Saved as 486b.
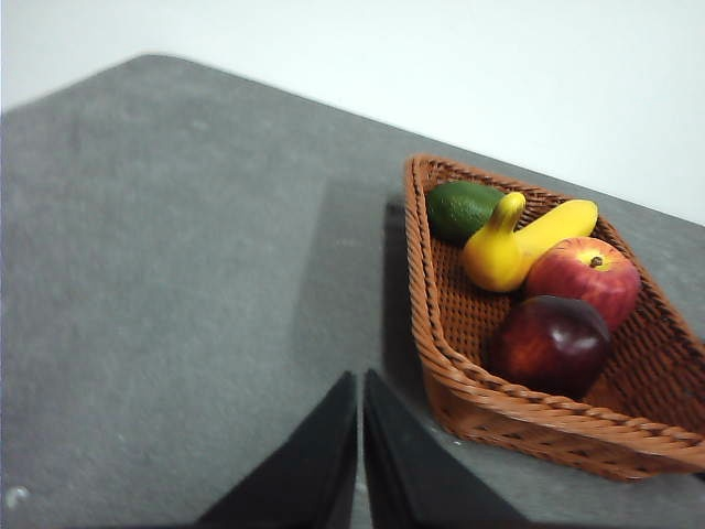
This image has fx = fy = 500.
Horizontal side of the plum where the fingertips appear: left
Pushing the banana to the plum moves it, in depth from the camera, closer
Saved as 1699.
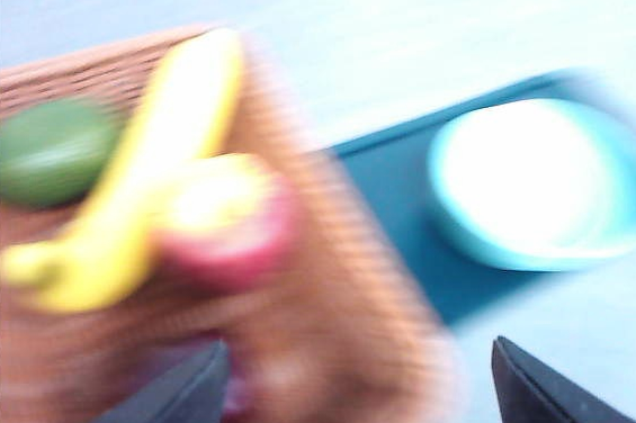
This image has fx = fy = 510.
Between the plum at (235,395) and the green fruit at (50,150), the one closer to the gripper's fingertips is the plum.
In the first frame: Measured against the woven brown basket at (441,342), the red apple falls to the right in the image.
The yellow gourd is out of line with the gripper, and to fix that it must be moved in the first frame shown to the left.
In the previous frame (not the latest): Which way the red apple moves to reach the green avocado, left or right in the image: left.
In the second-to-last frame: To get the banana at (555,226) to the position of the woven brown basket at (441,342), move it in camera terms 12.0 centimeters to the left, 6.8 centimeters down and 17.1 centimeters back.
